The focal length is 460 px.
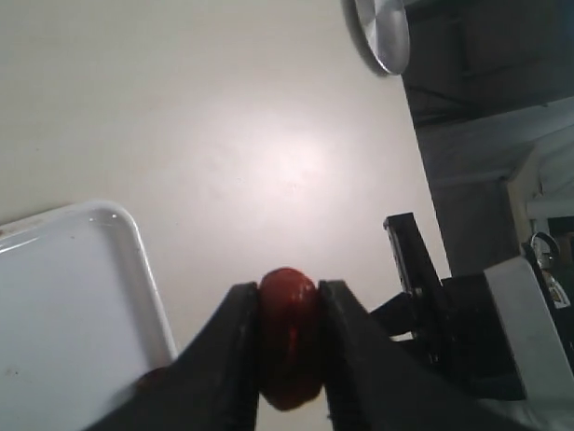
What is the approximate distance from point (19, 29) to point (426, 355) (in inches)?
12.48

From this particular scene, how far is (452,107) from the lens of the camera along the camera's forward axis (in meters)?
2.44

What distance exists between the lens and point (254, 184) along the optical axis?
18.34 inches

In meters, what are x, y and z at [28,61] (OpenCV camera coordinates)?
(-0.170, -0.102, 0.299)

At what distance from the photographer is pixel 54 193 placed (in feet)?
0.99

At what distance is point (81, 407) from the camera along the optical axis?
29.7cm

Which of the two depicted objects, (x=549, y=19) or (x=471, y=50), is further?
(x=471, y=50)

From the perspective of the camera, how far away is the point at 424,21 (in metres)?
3.53

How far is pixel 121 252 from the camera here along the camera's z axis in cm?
33.1

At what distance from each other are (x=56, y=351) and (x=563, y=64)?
3.89 m

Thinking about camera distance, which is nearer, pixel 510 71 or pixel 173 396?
pixel 173 396

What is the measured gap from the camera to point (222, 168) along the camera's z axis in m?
0.43

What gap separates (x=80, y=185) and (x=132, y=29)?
14.2 centimetres

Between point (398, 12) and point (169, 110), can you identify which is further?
point (398, 12)

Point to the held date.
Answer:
(289,339)

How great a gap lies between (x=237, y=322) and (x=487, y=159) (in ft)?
7.47

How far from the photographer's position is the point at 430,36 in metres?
3.57

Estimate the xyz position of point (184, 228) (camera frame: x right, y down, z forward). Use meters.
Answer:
(-0.086, 0.010, 0.385)
